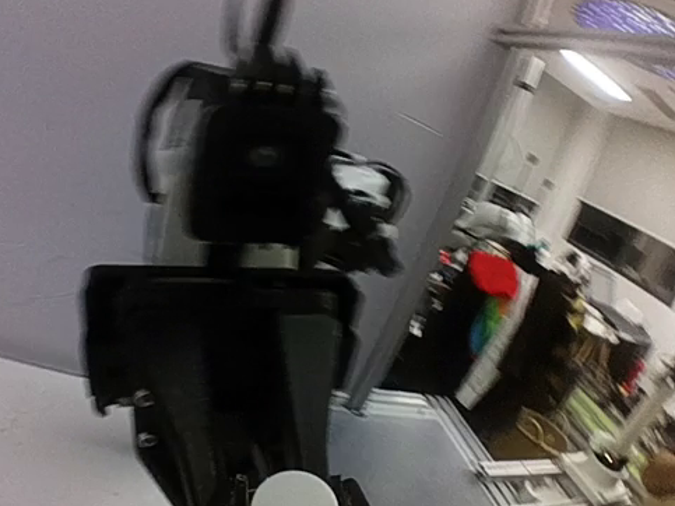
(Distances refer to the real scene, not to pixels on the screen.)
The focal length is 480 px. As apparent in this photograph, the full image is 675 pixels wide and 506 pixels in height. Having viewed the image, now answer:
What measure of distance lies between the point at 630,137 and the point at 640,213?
2.788 ft

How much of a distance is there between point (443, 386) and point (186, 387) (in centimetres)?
156.4

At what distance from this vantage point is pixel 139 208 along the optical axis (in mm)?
637

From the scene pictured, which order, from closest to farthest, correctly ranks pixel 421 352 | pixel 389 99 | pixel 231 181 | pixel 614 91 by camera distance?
1. pixel 231 181
2. pixel 389 99
3. pixel 421 352
4. pixel 614 91

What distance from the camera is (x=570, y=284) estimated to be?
141.0 centimetres

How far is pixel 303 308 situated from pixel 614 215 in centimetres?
531.2

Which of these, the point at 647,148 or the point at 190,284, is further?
the point at 647,148

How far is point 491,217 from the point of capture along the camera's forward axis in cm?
208.4

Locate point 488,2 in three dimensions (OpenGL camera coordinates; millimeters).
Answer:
(252, 402, -674)

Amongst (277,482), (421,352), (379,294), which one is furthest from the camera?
(421,352)

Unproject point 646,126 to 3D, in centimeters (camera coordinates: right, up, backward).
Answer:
(331.5, 132.3, -424.2)

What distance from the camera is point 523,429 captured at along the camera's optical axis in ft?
6.576

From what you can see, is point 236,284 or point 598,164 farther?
point 598,164

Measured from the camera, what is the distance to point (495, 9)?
2.236 feet

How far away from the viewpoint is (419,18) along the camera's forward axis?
65.4 centimetres

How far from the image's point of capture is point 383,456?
0.799 meters

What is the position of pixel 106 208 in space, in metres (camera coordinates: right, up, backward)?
(-0.328, 0.064, -0.622)

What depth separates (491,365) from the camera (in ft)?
4.691

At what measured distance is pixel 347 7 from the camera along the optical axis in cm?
61.7

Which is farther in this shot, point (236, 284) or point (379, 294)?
point (379, 294)

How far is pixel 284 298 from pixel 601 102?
17.824 feet

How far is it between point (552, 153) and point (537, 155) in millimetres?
221

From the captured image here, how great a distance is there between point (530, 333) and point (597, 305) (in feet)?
4.318
